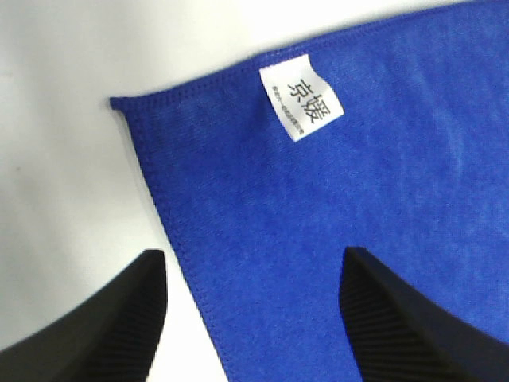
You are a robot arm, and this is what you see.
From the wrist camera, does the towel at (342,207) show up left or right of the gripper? Right
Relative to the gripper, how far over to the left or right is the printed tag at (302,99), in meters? Right: 0.022 m
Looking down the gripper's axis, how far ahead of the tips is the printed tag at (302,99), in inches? 2.7 in
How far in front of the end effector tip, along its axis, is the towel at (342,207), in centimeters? 8.2 cm
